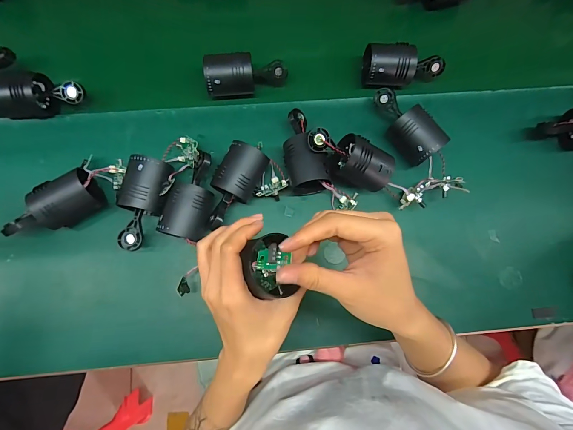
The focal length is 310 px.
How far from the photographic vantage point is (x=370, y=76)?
0.45m

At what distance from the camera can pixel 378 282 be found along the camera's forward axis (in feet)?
0.71

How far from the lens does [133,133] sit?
0.45 metres

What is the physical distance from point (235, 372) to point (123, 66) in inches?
38.67

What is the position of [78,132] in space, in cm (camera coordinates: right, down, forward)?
(-30.1, -11.9, 44.7)

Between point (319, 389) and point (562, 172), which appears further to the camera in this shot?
point (562, 172)

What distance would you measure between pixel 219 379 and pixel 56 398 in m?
0.48

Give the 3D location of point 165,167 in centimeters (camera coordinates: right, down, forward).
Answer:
(-15.4, -6.1, 39.4)

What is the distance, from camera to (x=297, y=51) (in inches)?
41.23

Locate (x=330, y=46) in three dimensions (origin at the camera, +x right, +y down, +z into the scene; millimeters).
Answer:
(146, -554, 1017)

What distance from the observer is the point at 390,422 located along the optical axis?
0.799ft

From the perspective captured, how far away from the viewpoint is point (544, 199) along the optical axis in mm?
445

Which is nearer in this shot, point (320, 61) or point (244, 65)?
point (244, 65)

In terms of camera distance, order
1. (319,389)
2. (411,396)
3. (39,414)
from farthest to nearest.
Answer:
(39,414) → (319,389) → (411,396)

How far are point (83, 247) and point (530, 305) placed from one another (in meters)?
0.61

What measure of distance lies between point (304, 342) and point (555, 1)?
779 mm

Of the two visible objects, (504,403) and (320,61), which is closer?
(504,403)

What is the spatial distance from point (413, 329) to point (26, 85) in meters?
0.54

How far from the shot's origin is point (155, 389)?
1.09m

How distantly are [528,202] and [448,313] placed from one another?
20.4 cm

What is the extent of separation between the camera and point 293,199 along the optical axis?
431 millimetres

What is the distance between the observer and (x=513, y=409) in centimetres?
22.4

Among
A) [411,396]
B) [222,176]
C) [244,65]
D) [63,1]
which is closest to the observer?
[411,396]
